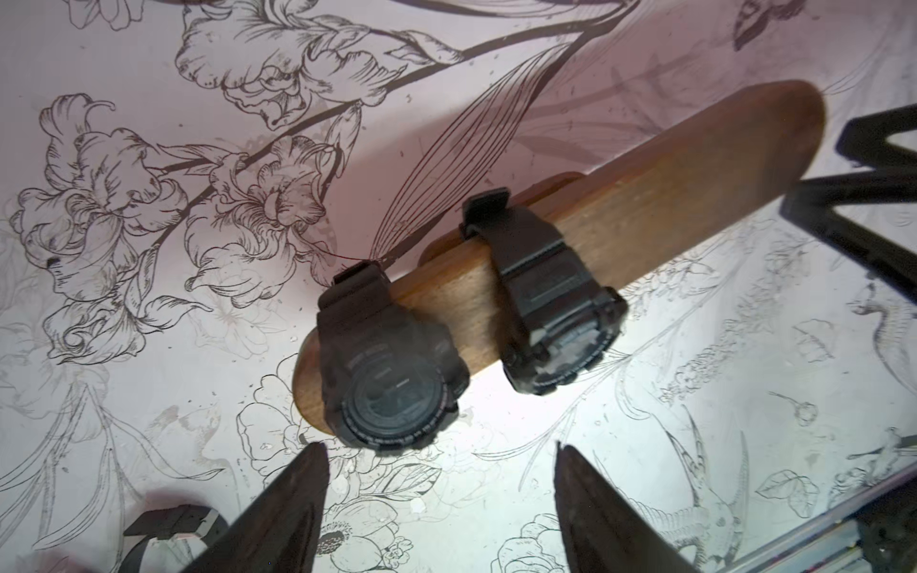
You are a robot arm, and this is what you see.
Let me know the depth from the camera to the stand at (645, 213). Roughly 13.3 centimeters.
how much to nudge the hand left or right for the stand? 8.4 centimeters to the right.
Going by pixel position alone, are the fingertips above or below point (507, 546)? Above.
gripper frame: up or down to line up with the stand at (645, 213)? Up.
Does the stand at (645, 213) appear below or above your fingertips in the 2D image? Above.
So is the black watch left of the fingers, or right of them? Left.
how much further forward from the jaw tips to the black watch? Roughly 1.9 centimeters.
